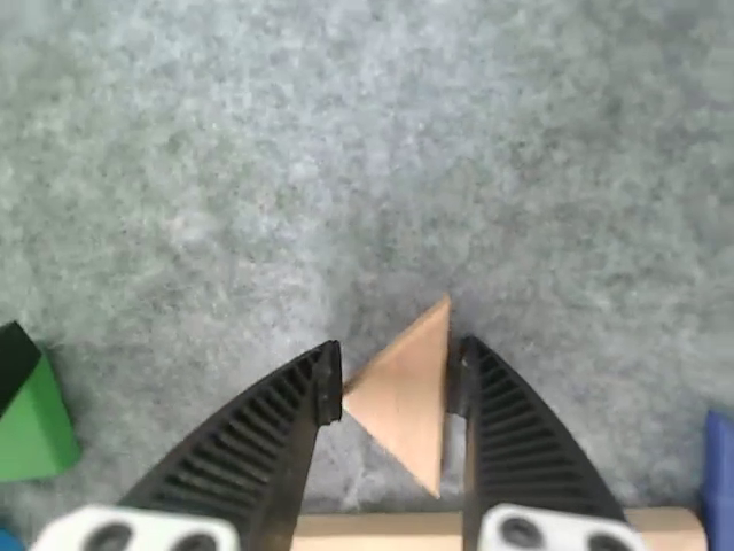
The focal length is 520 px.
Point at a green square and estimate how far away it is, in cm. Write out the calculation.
Location: (29, 431)
Edge pixels: (40, 349), (40, 478)
Apparent size = 478 − 349 = 129 px
Physical size ≈ 3.5 cm
Distance from the camera = focal length × physical size / apparent size = 520 × 3.5 / 129 = 14.1 cm
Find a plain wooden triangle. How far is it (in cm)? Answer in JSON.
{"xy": [401, 392], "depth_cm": 11.7}
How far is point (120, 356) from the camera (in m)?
0.14
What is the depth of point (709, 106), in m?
0.11
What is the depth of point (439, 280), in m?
0.12
